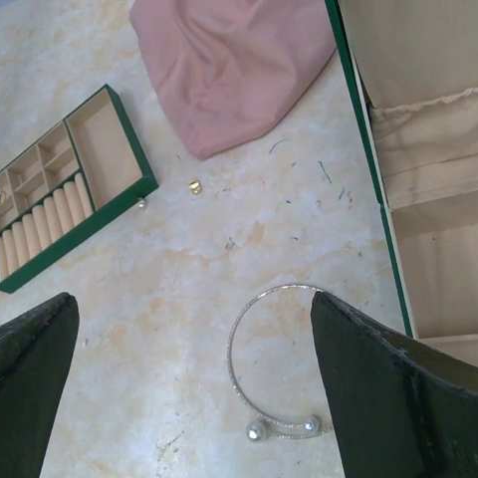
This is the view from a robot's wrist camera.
Would the green wooden compartment box near <80, 176> remain out ahead of the end effector after it moves 60 cm forward?

no

Please estimate how far the pink cloth near <235, 54> lies ahead of the gripper tips along its pointing axis. Answer in centimetres.

32.6

What direction, left or right, puts the gripper in line with the green wooden compartment box near <80, 176>?

left

sideways move needed to align with the pink cloth near <235, 54>, in centimetres?

right 3.4

